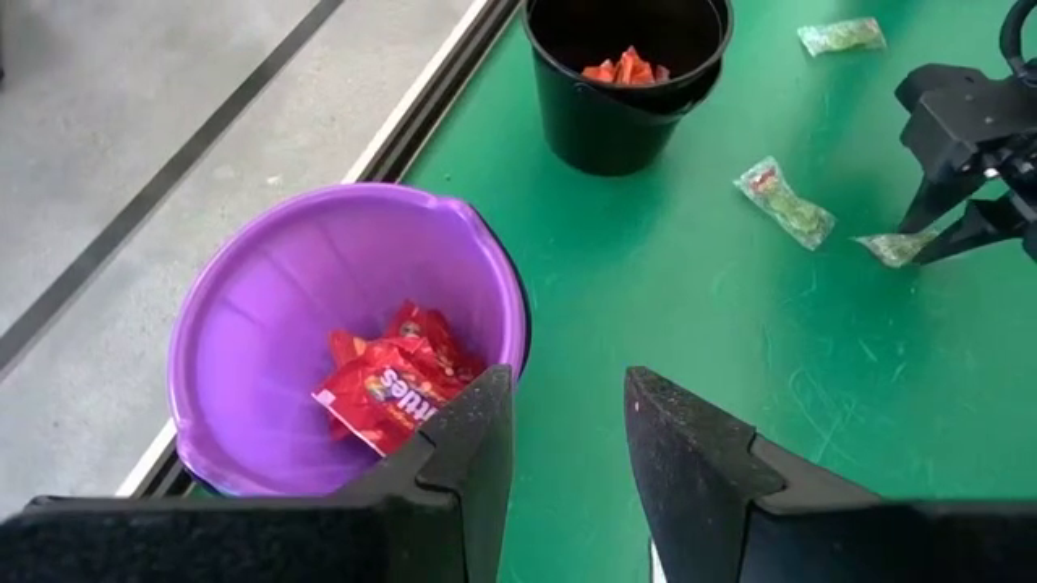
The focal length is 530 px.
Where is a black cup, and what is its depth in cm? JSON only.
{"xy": [610, 122], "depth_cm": 36.5}
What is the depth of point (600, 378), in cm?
37.3
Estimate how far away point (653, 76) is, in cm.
44.2
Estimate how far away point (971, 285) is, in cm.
39.5
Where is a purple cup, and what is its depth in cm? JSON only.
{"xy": [362, 248], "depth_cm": 31.5}
